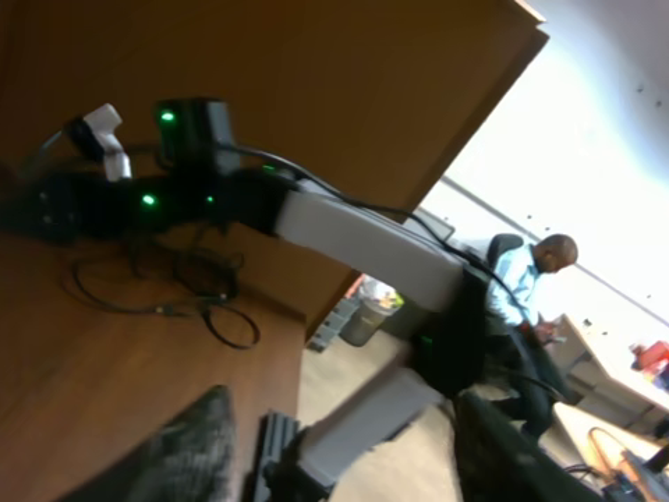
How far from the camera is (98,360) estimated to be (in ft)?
2.304

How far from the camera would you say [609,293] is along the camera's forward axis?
2.657 metres

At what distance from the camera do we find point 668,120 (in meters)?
2.183

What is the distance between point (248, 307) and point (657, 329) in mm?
2816

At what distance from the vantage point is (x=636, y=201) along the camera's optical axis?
2386 millimetres

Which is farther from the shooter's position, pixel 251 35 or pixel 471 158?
pixel 471 158

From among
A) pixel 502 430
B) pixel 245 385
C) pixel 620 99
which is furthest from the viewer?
pixel 620 99

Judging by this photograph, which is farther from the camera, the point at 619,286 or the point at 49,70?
the point at 619,286

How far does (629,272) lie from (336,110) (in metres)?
2.455

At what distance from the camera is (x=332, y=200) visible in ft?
1.463

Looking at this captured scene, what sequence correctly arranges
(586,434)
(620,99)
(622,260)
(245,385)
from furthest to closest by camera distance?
(622,260)
(620,99)
(586,434)
(245,385)

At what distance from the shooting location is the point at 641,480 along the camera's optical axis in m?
1.504

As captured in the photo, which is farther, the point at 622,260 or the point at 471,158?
the point at 622,260

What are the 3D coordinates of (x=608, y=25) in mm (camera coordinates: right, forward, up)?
(1266, 2021, 1041)

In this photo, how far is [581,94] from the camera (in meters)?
2.170

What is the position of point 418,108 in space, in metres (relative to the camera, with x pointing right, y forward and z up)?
(0.165, 0.874, 0.278)

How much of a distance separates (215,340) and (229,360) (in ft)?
0.166

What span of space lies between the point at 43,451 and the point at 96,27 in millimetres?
715

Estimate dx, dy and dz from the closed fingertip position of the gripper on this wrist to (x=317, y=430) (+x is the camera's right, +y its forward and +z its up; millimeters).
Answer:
(-23, 453, -183)

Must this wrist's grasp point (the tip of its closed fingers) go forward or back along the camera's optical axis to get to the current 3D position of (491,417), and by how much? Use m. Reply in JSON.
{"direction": "back", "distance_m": 0.018}

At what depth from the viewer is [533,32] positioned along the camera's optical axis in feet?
2.631

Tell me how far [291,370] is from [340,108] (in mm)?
533

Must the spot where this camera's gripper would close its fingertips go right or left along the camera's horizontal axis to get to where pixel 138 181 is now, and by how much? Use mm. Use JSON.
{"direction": "left", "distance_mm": 208}

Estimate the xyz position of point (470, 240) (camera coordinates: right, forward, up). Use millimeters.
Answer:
(789, 2590, 61)

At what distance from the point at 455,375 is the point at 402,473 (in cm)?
179.6

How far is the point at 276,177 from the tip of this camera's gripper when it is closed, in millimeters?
372

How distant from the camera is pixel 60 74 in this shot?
2.890 ft
